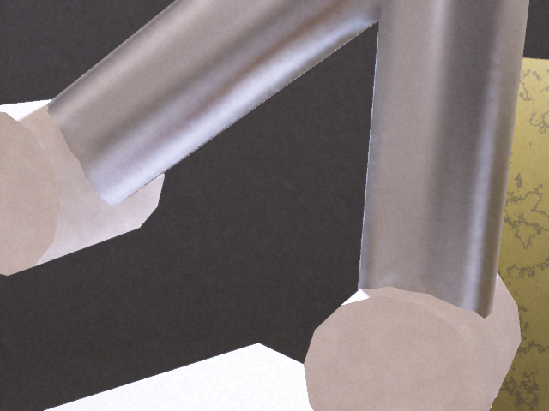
- From the camera, how far is the spot at pixel 438,402?
- approximately 43.5 centimeters
- Depth-wise, the spot at pixel 223,256 or the spot at pixel 246,20: which comes first?
- the spot at pixel 246,20
- Is the spot at pixel 316,395 less than 100 centimeters from the camera?
- yes
- If I'm looking through this camera, how far away is the spot at pixel 371,141?
- approximately 45.8 centimeters
- Which is farther out, the spot at pixel 122,4 or the spot at pixel 263,56?
- the spot at pixel 122,4
